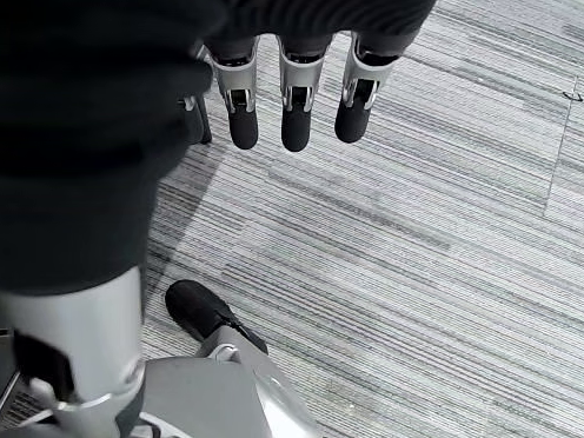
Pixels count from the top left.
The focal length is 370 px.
Of the point at (444, 204) and the point at (97, 197), which one is farther from the camera? Answer in a sentence.
=> Between the point at (97, 197) and the point at (444, 204), the more distant from the lens is the point at (444, 204).
Of the point at (561, 188) and the point at (103, 112), which one is farther from the camera? Answer in a sentence.
=> Between the point at (103, 112) and the point at (561, 188), the more distant from the lens is the point at (561, 188).
Of the point at (508, 274) and the point at (237, 19), which one is farther from the camera? Answer in a sentence.
=> Between the point at (237, 19) and the point at (508, 274), the more distant from the lens is the point at (508, 274).
Estimate the distance from the camera to the point at (303, 198). Answer in a sentence.
=> The distance from the camera to the point at (303, 198) is 61.1 centimeters.
